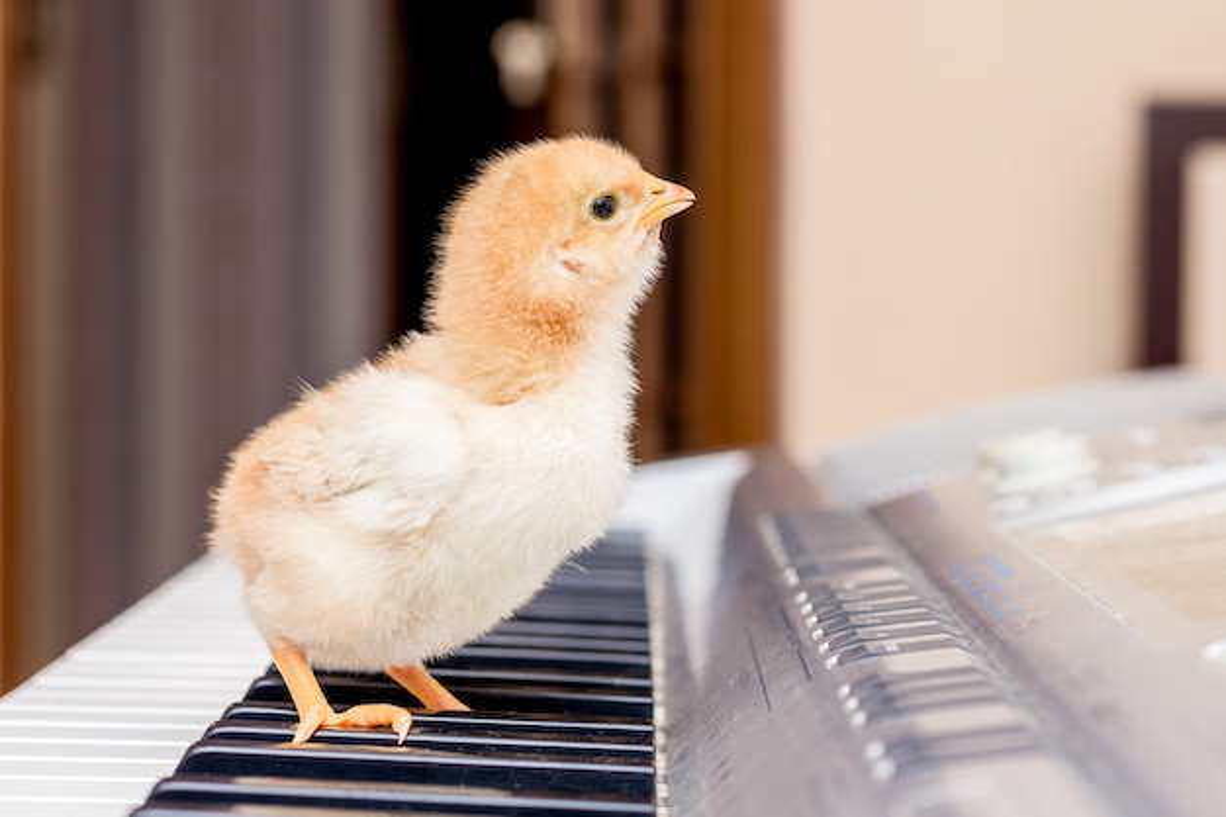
Prompt: For a two-finger grasp, how wide is the chick at (457, 437)?
Options: 59 millimeters | 38 millimeters
Response: 59 millimeters

Prompt: How long is the piano key at (463, 725) please?
Options: 87 millimeters | 150 millimeters
Response: 87 millimeters

Prompt: Is the black piano key at (424, 767) the larger one, or is the chick at (457, 437)?
Options: the chick | the black piano key
Response: the chick

